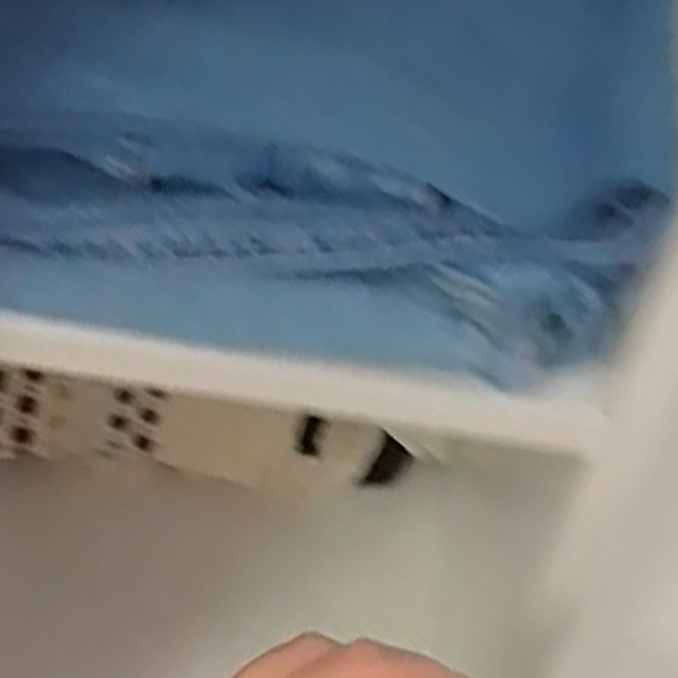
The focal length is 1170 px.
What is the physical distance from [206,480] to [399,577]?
14.7cm

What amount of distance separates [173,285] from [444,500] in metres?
0.45

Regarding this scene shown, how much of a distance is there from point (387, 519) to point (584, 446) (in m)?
0.42

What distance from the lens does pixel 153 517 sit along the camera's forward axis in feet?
2.51

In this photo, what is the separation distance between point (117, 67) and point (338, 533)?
485 mm

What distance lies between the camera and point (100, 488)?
2.489ft

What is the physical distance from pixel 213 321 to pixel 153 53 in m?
0.08

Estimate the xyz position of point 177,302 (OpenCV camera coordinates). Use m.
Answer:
(-0.050, -0.011, 0.360)

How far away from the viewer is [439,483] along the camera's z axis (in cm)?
77.5

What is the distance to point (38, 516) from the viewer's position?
2.465 ft

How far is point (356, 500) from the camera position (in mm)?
778

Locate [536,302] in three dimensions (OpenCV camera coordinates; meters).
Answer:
(0.056, -0.010, 0.346)

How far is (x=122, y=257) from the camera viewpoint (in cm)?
35.6

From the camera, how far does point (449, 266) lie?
339 millimetres

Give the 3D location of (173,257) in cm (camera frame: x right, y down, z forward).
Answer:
(-5.0, -2.4, 35.3)

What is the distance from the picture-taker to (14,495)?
74.9 cm

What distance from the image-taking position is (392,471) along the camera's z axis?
77.5 cm
